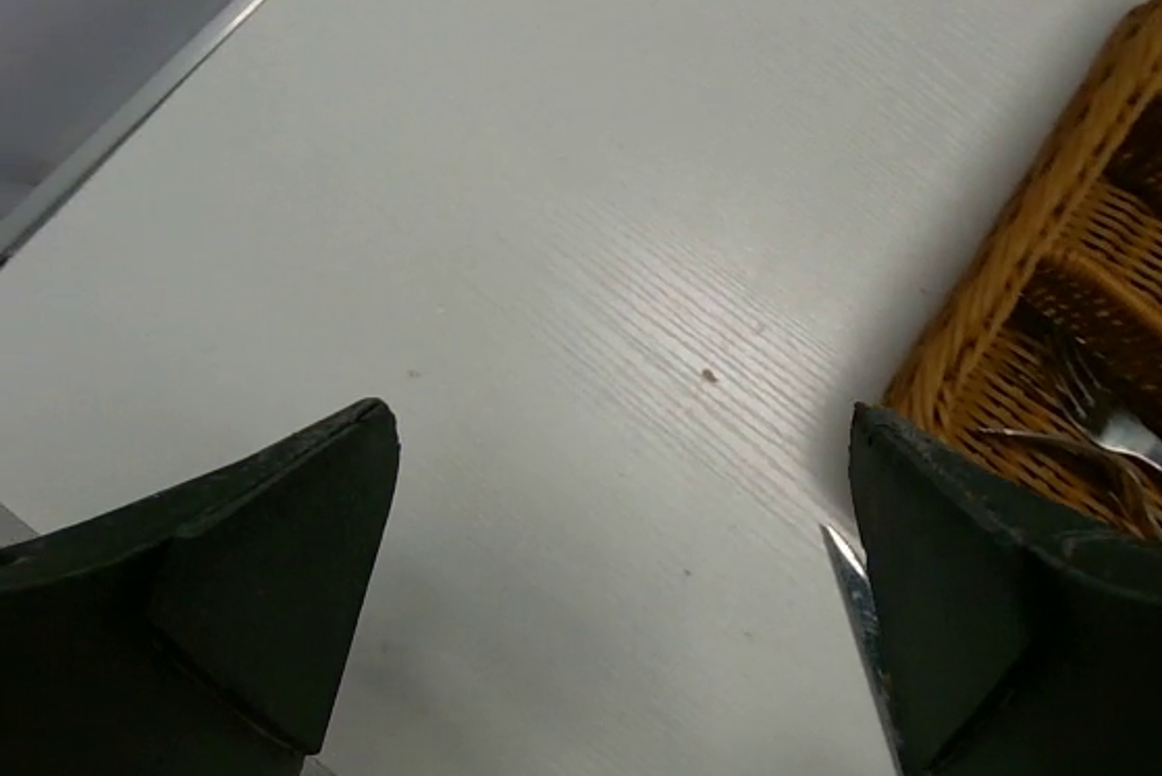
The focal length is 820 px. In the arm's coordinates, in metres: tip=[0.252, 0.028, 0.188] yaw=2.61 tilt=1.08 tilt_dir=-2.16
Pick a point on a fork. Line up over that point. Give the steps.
Fork: at (1133, 437)
Spot straight below the gripper: (587, 456)
Error right in the picture ≈ 0.224 m
Error up in the picture ≈ 0.008 m
Picture right, in the arm's axes = (cos(yaw), sin(yaw)) = (cos(2.61), sin(2.61)) = (-0.862, 0.507)
Picture up, in the arm's axes = (-sin(yaw), cos(yaw)) = (-0.507, -0.862)
Move = error right · picture right + error up · picture up = 0.224 · (-0.862, 0.507) + 0.008 · (-0.507, -0.862) = (-0.197, 0.107) m
Goal = tip + move = (0.252, 0.028) + (-0.197, 0.107) = (0.055, 0.135) m
Distance to move = √((-0.197)² + 0.107²) = 0.224 m
Lined up to begin with (within 0.02 m)? 0.224 ≥ 0.02, so no
